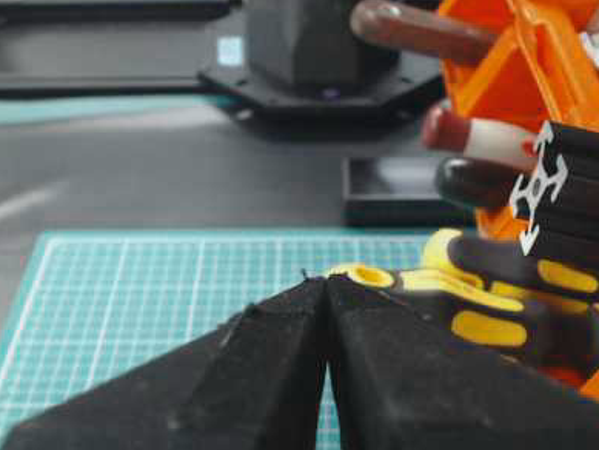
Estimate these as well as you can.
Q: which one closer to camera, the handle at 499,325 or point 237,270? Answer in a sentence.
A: Of the two, the handle at 499,325 and point 237,270, the one nearest the camera is the handle at 499,325.
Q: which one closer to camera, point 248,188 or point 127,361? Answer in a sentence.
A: Of the two, point 248,188 and point 127,361, the one nearest the camera is point 127,361.
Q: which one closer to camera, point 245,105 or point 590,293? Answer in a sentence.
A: Of the two, point 245,105 and point 590,293, the one nearest the camera is point 590,293.
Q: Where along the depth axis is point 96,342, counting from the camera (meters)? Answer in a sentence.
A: The z-distance from the camera to point 96,342 is 0.533 m.
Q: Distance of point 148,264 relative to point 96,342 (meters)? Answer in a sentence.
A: The estimated distance from point 148,264 to point 96,342 is 0.067 m.
